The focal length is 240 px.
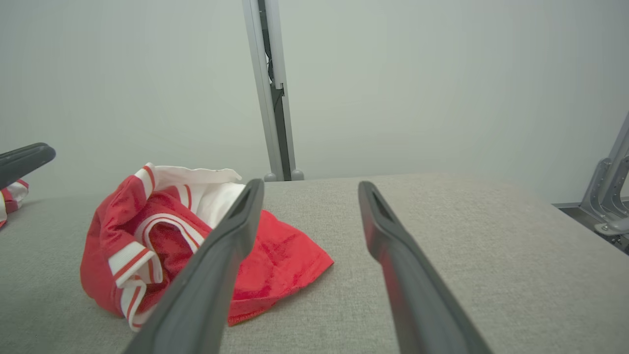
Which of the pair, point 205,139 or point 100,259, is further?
point 205,139

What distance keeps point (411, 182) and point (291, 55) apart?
1.476 feet

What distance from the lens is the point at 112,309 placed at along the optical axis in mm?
195

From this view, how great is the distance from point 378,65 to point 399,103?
4.49 inches

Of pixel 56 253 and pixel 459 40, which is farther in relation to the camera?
pixel 459 40

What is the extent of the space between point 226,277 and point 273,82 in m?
0.667

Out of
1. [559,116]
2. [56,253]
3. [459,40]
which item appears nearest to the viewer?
[56,253]

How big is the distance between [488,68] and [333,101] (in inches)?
15.83

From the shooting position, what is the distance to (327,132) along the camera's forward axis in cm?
69.2

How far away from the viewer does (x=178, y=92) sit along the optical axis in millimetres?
641

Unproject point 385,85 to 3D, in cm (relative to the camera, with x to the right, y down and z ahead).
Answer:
(18.6, -28.5, 63.0)

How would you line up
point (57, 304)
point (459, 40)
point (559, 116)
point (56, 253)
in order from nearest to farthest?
point (57, 304)
point (56, 253)
point (459, 40)
point (559, 116)

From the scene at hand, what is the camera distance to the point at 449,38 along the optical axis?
1.885 ft

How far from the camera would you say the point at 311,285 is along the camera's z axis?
0.224 meters

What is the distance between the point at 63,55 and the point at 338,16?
0.725m

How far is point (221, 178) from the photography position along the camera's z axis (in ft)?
0.883

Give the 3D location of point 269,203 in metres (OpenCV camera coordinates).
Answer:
(-0.069, 0.013, 0.359)

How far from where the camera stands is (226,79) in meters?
0.624

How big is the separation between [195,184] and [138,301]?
0.367 ft

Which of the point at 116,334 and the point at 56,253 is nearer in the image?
the point at 116,334

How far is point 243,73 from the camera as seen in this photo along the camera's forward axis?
0.618 meters

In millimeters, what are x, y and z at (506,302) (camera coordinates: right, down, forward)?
(161, 91, 196)

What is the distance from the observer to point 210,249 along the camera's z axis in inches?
2.93
